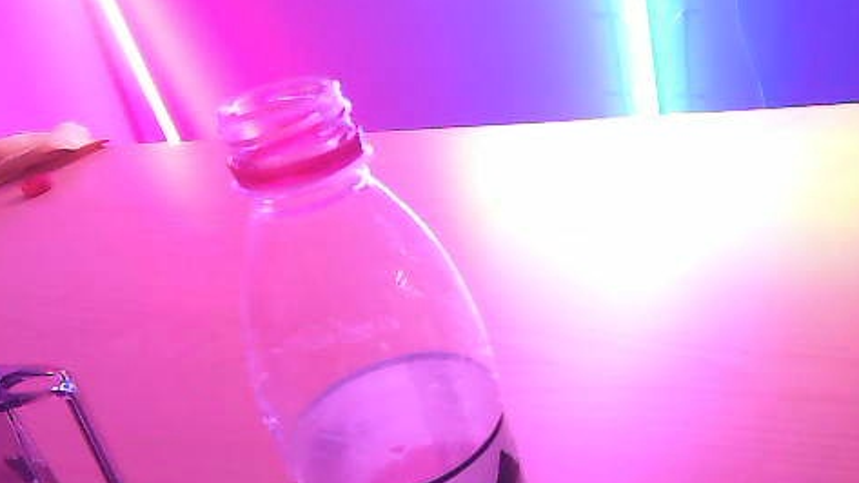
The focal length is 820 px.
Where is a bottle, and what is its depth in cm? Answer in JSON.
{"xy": [371, 362], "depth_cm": 20.3}
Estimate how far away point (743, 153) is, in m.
0.685
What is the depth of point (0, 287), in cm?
75.2
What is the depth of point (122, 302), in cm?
67.2
